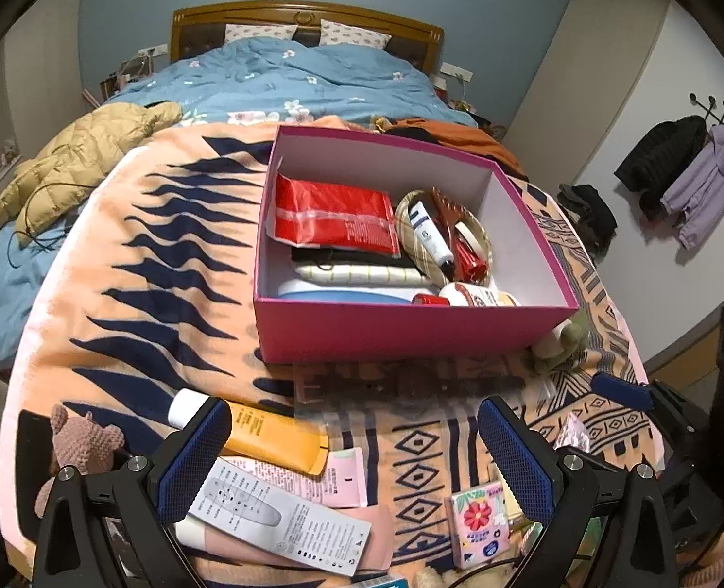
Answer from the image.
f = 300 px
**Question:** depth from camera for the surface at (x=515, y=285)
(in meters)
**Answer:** Roughly 0.339 m

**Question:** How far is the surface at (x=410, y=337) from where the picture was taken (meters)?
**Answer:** Roughly 0.240 m

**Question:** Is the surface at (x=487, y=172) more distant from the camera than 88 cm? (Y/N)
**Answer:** N

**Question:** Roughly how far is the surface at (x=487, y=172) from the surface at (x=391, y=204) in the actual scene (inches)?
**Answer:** Roughly 5.8 in

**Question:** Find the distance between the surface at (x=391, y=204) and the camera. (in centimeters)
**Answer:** Roughly 40.4 cm

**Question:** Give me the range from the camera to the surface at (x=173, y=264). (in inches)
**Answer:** Roughly 11.2 in

